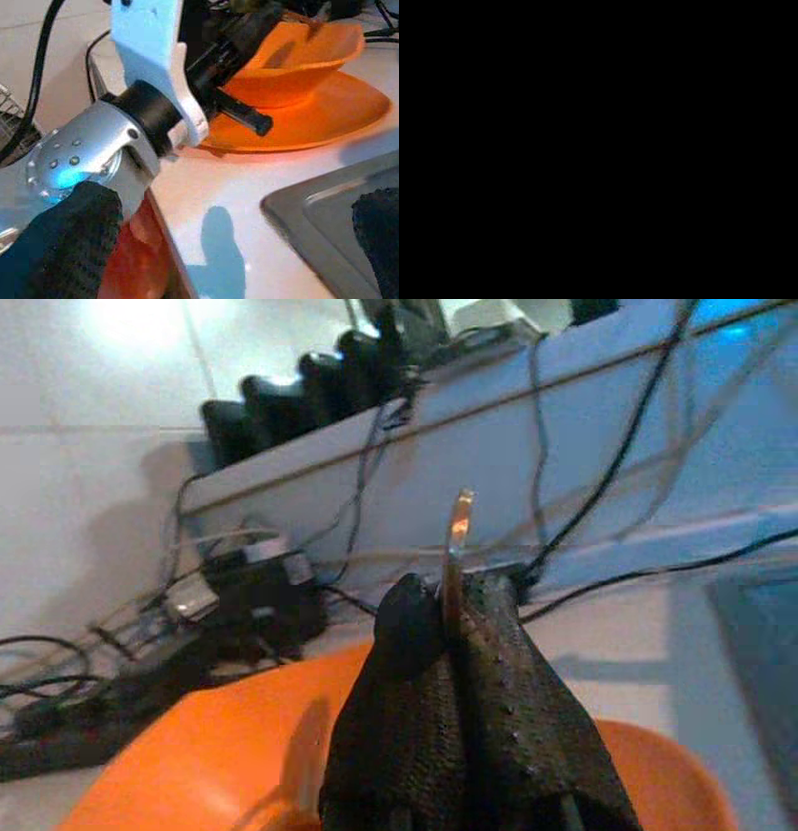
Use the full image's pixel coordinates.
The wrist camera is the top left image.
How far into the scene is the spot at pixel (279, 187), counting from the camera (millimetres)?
Roughly 271 mm.

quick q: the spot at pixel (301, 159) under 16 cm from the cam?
No.

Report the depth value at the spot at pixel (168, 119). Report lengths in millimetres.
Roughly 214 mm.

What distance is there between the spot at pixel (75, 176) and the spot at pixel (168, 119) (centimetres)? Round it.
Roughly 6 cm.

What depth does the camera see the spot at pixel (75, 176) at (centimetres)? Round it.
Roughly 19 cm.

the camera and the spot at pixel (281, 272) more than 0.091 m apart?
Yes.

